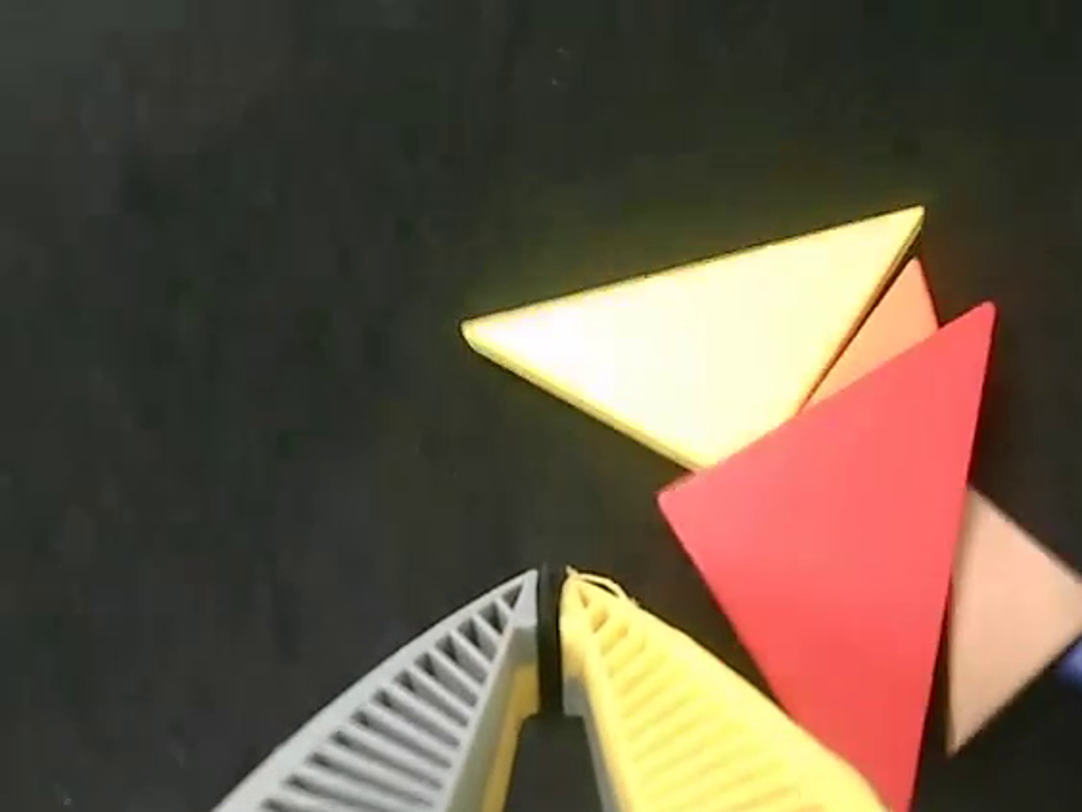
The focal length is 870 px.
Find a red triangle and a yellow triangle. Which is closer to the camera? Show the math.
Red triangle: pixel (820, 532), depth ≈ 14.0 cm
Yellow triangle: pixel (697, 356), depth ≈ 16.9 cm
Comparison: 14.0 < 16.9
Answer: red triangle
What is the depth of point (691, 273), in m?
0.176
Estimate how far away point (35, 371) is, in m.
0.204
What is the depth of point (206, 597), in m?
0.174
